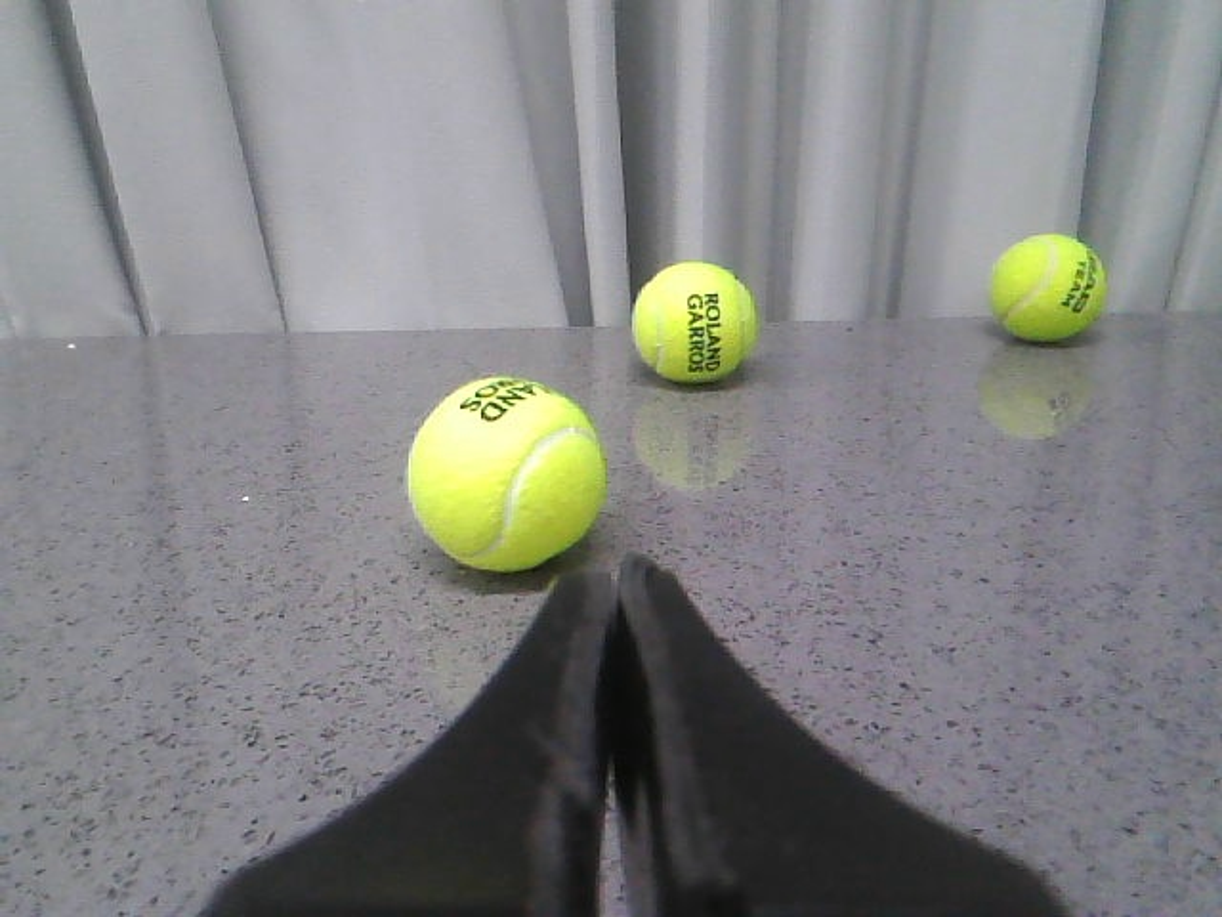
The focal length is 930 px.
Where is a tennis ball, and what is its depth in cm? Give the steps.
Location: (506, 467)
Edge pixels: (438, 542), (575, 404)
Size in the image = sqrt((575 - 438)**2 + (542 - 404)**2) = 194 px
Real size ~ 6.6 cm
Depth = focal length * real size / size in the image = 930 * 6.6 / 194 = 31.6 cm
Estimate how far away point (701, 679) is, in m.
0.088
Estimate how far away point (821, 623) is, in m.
0.299
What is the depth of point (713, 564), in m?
0.337
